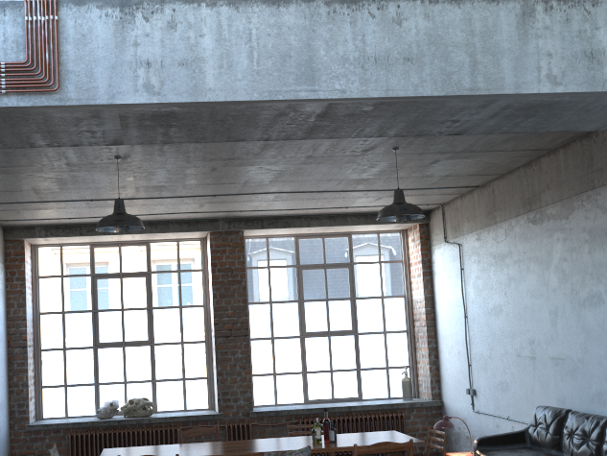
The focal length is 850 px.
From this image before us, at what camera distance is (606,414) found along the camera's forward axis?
8.87 meters

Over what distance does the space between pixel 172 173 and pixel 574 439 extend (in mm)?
5129

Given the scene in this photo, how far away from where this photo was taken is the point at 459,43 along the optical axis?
5.61 metres

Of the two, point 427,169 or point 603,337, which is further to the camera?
point 427,169

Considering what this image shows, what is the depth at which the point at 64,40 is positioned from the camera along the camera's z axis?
5.17 meters

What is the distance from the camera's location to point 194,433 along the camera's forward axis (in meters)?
9.46

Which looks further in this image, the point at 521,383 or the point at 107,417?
the point at 107,417

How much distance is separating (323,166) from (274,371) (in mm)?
5309

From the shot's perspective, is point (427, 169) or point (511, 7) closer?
point (511, 7)

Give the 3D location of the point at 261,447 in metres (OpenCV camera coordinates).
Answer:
(-0.41, 2.14, 8.22)

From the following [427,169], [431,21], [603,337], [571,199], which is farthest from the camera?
[427,169]

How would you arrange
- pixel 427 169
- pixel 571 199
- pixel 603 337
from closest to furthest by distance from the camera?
pixel 603 337 < pixel 571 199 < pixel 427 169

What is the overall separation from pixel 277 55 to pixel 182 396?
9.51 metres

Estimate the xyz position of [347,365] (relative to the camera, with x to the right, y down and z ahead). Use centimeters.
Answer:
(74, 232, 1444)

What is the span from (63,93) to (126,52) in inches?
18.2

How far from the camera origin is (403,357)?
14.6m

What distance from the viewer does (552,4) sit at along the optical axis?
227 inches

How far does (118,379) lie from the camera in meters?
13.7

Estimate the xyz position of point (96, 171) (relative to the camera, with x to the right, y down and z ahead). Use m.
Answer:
(-2.30, -0.63, 9.32)

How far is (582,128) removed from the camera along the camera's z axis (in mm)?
6757

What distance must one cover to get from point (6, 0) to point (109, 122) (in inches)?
38.9

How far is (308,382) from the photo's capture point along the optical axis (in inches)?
562

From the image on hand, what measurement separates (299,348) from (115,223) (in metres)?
6.56
